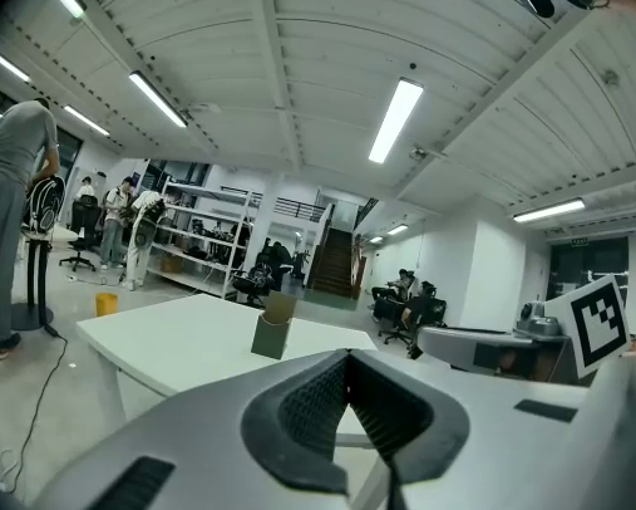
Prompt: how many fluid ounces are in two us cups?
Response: there are 16 us fluid ounces in two us cups.

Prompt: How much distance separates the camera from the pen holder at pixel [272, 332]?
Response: 1.5 feet

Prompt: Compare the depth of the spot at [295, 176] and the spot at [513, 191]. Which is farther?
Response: the spot at [295, 176]

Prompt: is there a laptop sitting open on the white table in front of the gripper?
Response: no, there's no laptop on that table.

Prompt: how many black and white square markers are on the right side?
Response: just one

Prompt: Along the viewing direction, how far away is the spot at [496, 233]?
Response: 8.2 feet

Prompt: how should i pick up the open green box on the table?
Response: grip it gently by its sides and keep it upright so it doesn't get crushed or tip over.

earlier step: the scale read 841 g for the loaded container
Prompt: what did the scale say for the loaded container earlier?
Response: it read 841 g.

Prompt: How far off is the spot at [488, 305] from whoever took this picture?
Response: 7.9 feet

